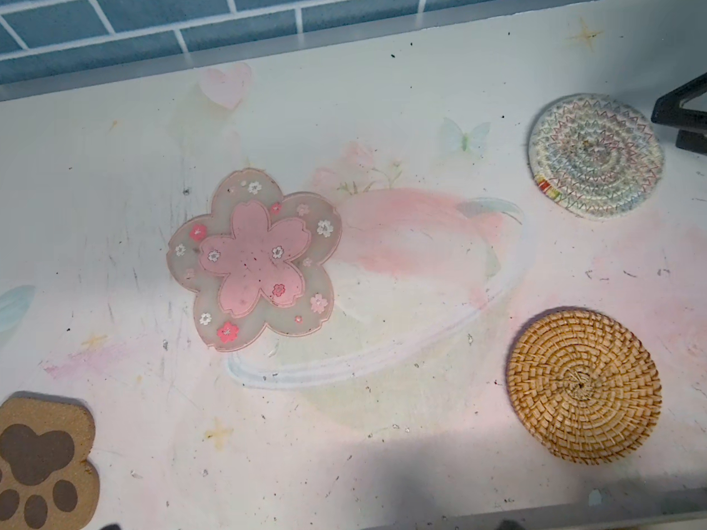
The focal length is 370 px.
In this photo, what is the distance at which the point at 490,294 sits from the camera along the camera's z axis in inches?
12.55

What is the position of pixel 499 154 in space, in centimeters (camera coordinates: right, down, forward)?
(12.4, -8.8, 35.7)

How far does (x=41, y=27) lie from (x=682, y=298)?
605 millimetres

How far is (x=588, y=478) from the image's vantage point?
282 millimetres

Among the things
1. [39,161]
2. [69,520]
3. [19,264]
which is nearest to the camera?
[69,520]

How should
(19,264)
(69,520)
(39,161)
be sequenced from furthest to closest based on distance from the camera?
(39,161), (19,264), (69,520)

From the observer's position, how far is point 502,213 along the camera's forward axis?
340 millimetres

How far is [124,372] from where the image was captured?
0.946ft

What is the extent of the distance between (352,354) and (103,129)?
0.316 m

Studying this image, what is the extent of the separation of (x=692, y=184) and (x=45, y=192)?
0.571 meters

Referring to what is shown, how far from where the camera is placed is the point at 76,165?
1.129ft

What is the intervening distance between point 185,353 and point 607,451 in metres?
0.330

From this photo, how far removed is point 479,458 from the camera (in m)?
0.281

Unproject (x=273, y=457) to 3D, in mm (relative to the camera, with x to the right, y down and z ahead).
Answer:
(-64, 142, 274)

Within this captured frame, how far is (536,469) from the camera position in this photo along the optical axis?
28.1cm

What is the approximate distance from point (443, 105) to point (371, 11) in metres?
0.120

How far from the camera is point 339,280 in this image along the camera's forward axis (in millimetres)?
318

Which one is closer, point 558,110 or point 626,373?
point 626,373

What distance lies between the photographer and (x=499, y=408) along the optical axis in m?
0.293

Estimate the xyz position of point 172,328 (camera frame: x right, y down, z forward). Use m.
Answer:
(-0.157, 0.051, 0.301)

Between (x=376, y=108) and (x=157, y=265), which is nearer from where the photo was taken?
(x=157, y=265)

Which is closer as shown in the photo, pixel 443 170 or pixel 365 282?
pixel 365 282

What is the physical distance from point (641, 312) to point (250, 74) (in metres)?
0.390
